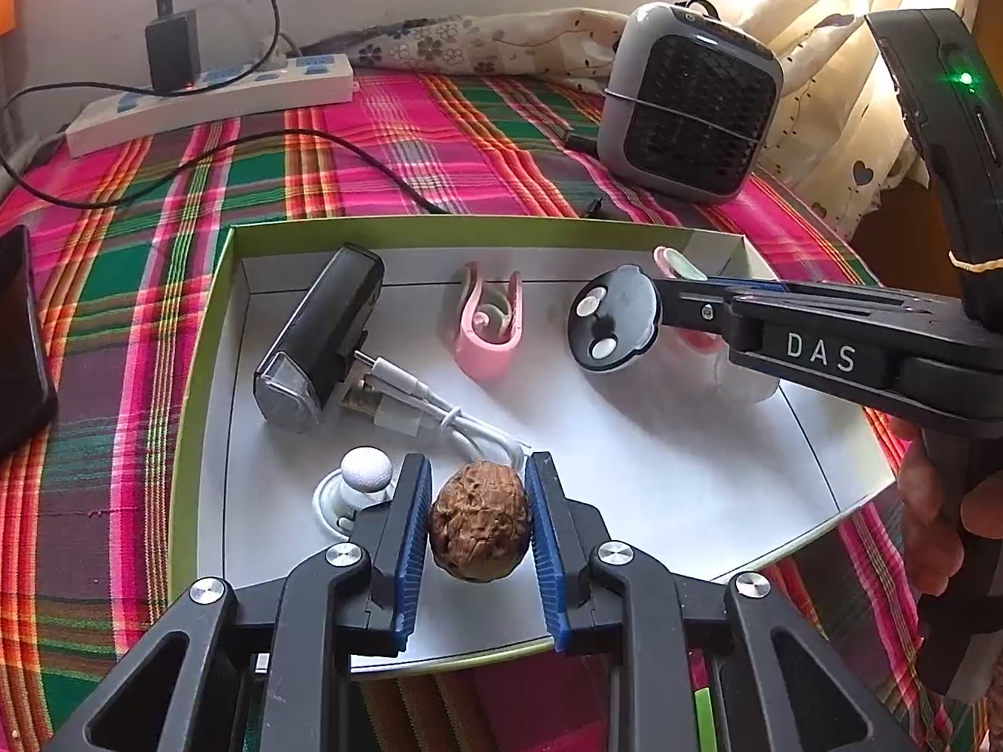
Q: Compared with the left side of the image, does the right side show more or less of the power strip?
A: less
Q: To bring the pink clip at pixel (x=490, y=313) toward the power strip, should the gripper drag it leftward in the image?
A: yes
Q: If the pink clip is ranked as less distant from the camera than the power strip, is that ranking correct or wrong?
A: correct
